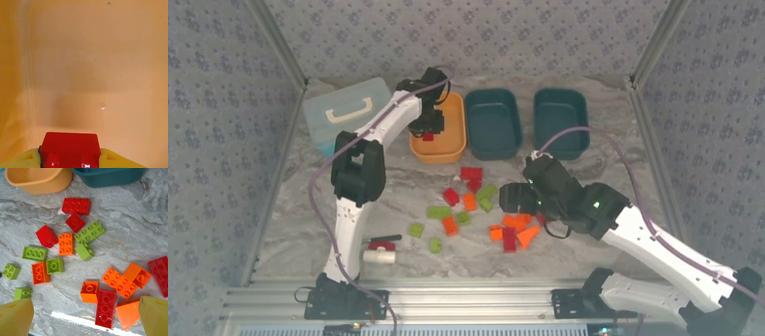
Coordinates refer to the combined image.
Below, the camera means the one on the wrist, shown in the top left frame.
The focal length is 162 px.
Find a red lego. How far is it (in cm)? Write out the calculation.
Pixel: (70, 164)
Edge pixels: (40, 164), (98, 164)
Span in the image = 98 − 40 = 58 px
Real span ≈ 2.6 cm
Distance from the camera = focal length × real span ÷ span in the image = 162 × 2.6 ÷ 58 = 7.3 cm
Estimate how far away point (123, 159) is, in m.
0.076
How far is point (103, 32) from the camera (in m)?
0.125
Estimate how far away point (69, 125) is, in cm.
13.8
